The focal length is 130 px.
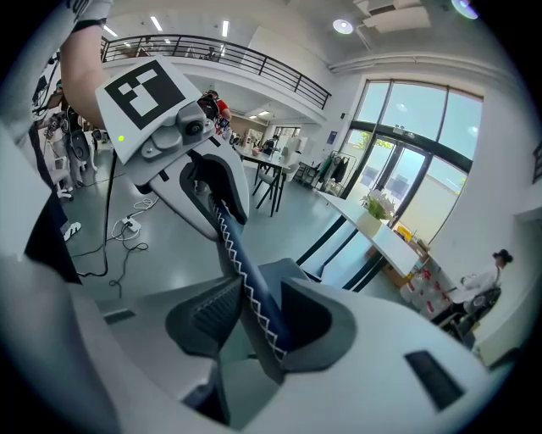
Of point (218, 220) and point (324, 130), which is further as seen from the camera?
point (324, 130)

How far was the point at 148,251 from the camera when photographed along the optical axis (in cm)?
80.0

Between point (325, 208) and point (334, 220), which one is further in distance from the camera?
point (325, 208)

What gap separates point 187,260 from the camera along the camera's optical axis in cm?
91.4

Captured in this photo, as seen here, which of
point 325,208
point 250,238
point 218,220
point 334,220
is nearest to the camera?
point 218,220

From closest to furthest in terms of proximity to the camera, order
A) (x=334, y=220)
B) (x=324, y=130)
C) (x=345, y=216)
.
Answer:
(x=345, y=216), (x=334, y=220), (x=324, y=130)

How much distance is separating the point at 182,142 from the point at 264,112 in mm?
5885

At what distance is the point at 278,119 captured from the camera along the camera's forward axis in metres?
4.788

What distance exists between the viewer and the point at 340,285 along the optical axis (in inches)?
47.11

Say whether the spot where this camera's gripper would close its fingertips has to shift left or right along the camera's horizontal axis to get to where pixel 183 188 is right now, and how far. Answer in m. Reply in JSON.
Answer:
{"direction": "left", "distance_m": 0.071}

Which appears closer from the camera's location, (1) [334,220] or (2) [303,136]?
(1) [334,220]

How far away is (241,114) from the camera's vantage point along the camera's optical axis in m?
4.496

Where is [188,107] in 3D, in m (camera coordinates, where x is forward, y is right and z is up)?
(0.083, -0.069, 0.097)

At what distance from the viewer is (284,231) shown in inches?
66.63

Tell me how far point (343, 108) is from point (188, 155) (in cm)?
503.5

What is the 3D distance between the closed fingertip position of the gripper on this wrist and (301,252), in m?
1.468

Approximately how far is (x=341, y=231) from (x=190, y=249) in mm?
2418

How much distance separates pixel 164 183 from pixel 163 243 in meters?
1.183

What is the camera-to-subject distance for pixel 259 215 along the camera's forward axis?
1823 mm

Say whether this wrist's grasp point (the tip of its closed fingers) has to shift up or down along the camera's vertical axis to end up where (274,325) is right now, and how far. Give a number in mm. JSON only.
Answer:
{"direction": "down", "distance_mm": 20}

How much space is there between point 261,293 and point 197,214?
89mm

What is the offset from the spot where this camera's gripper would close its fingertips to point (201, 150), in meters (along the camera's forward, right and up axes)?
(0.013, -0.062, 0.123)

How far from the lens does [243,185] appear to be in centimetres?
14.9

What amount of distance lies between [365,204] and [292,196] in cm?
244.5

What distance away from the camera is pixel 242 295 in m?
0.091

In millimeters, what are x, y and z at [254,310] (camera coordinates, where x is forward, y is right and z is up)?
(80, -8, -69)

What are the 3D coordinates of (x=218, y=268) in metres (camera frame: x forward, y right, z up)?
(0.978, -0.395, -0.436)
